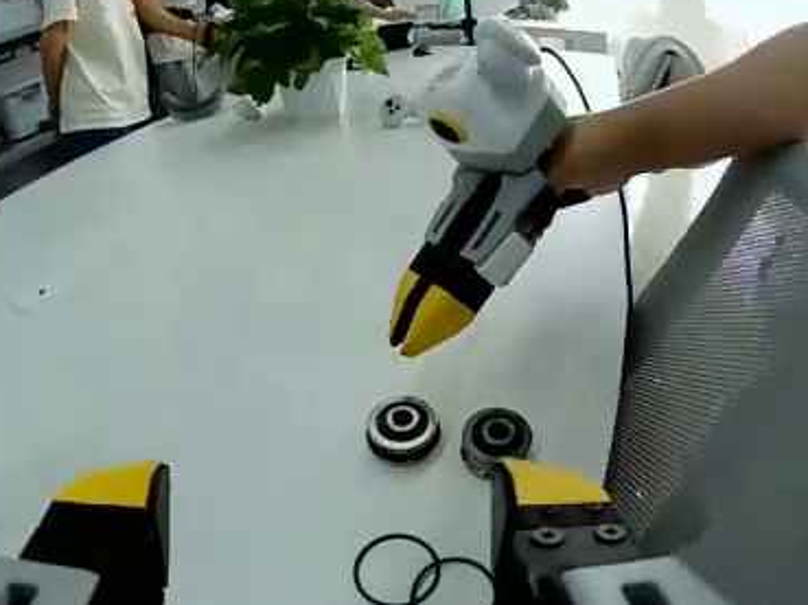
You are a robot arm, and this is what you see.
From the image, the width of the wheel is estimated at 0.044 m.
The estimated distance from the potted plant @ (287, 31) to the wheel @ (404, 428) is 0.769 m.
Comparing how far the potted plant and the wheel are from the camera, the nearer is the wheel.
